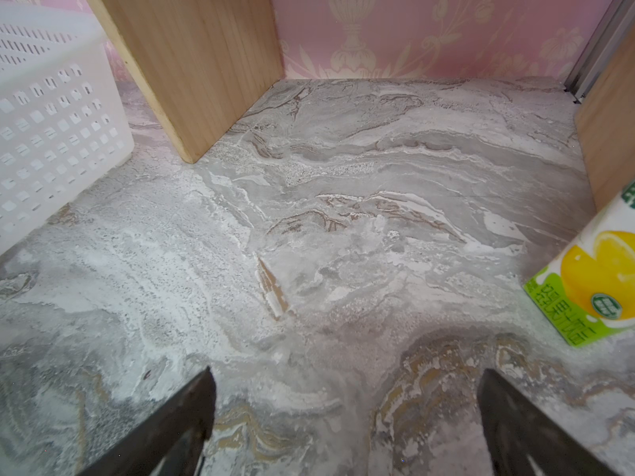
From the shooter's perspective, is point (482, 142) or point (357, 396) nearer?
point (357, 396)

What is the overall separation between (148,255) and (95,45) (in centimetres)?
15.4

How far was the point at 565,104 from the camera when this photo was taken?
0.961 ft

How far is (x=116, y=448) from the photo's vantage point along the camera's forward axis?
0.07 metres

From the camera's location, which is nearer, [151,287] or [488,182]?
[151,287]

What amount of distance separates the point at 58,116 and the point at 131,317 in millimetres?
157

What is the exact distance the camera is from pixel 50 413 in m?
0.17

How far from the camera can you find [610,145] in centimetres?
20.4

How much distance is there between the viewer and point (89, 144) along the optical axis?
0.26 m

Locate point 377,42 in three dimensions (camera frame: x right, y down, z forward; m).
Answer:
(0.082, -0.248, 0.353)

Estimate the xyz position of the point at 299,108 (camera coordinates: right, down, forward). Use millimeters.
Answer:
(-21, -151, 337)

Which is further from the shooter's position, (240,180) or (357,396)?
(240,180)

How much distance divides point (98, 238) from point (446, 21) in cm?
44.2

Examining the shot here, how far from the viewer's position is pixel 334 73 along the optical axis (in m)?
0.39

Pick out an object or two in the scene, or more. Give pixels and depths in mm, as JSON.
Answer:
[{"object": "juice carton", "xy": [629, 268], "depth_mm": 108}]

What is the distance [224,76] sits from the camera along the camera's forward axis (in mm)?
297

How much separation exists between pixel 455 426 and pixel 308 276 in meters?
0.12

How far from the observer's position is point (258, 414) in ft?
0.51
